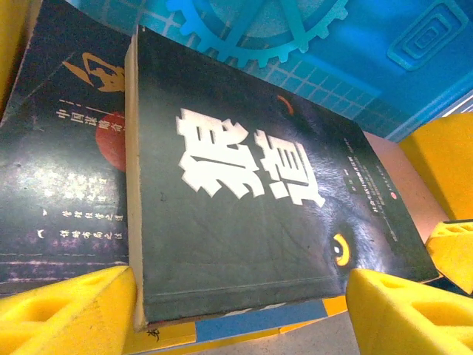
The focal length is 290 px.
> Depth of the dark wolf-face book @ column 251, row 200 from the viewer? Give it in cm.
14
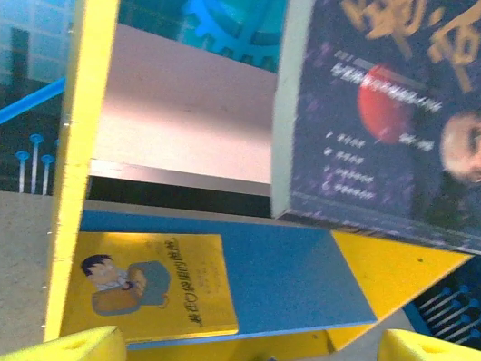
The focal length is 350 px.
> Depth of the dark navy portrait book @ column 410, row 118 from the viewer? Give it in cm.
18
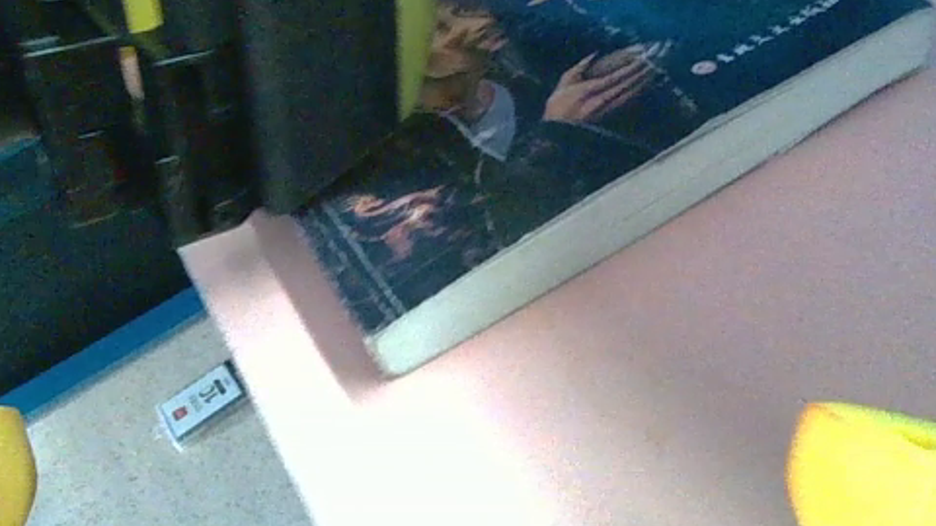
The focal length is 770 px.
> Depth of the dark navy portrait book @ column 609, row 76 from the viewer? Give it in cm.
18
